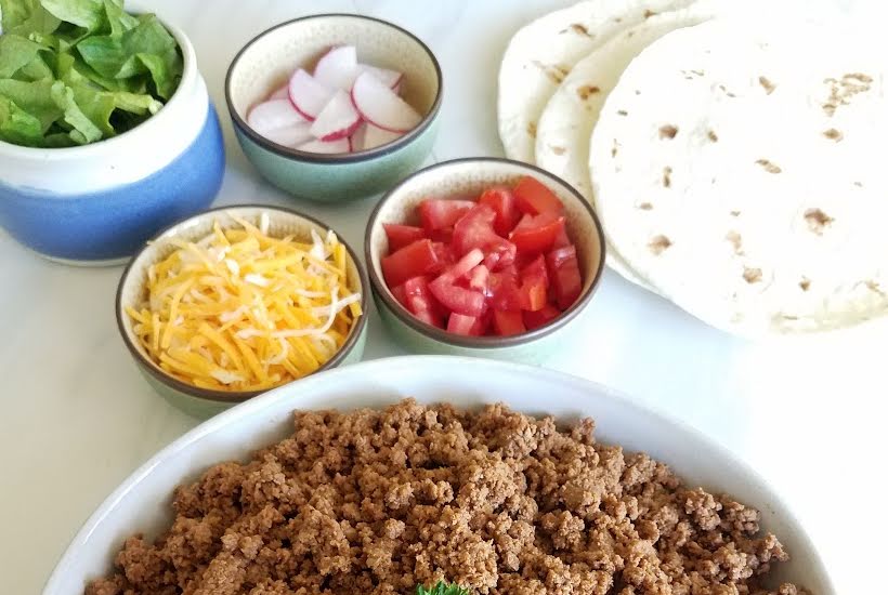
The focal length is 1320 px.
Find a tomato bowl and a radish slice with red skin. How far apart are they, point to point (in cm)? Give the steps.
Tomato bowl: at (451, 294), depth ≈ 58.5 cm
Radish slice with red skin: at (382, 105), depth ≈ 66.0 cm
Difference across the image ≈ 10.1 cm
Depth difference = 66.0 − 58.5 = 7.5 cm
Total distance = √(difference across the image² + depth difference²) = √(10.1² + 7.5²) = 12.6 cm
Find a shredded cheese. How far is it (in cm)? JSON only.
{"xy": [246, 306], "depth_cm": 55.8}
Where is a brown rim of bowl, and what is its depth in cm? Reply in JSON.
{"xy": [239, 393], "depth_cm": 54.1}
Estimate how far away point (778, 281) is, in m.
0.617
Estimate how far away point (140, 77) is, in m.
0.594
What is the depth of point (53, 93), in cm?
55.6
